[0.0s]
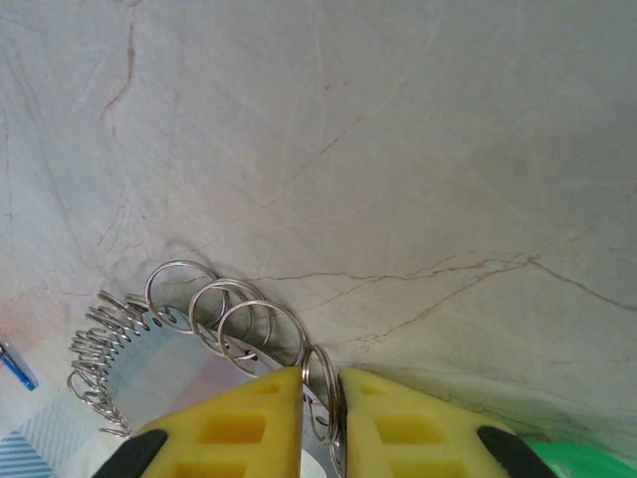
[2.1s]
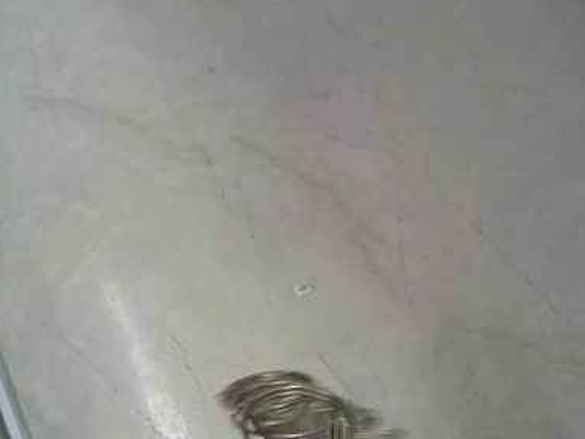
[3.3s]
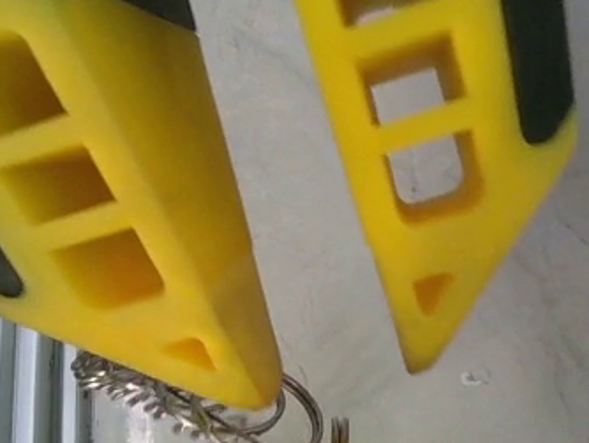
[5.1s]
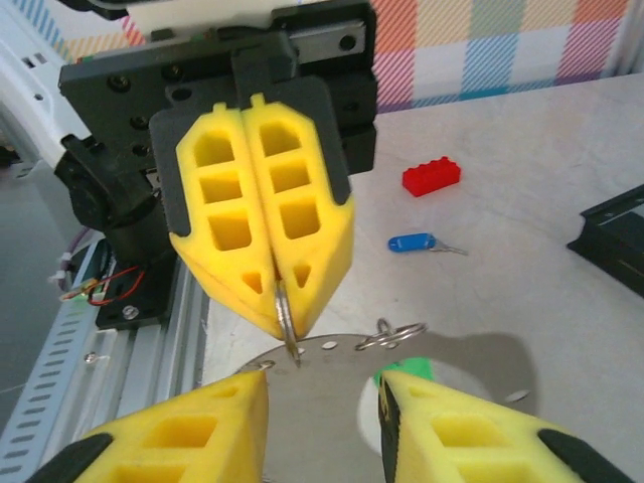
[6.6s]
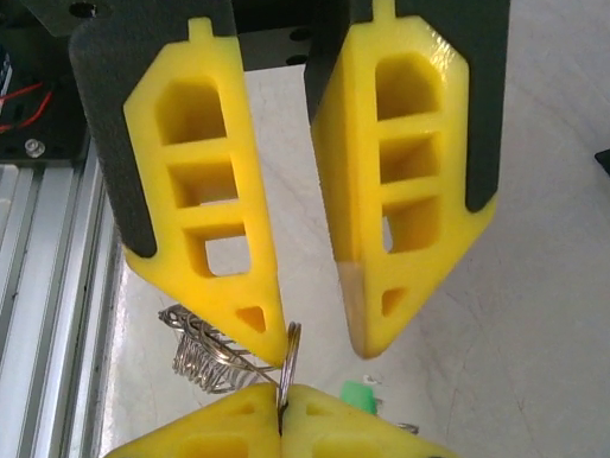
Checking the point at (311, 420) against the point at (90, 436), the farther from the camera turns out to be the point at (90, 436).
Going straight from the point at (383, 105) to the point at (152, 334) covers 0.247 meters.
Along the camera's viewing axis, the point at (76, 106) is 0.348 meters out.
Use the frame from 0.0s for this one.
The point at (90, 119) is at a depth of 0.104 meters.
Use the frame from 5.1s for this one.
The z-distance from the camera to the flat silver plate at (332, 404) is 0.296 meters.
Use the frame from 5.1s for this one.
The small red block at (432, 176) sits 0.466 meters from the camera.
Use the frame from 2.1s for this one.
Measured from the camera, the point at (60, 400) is 0.322 meters away.
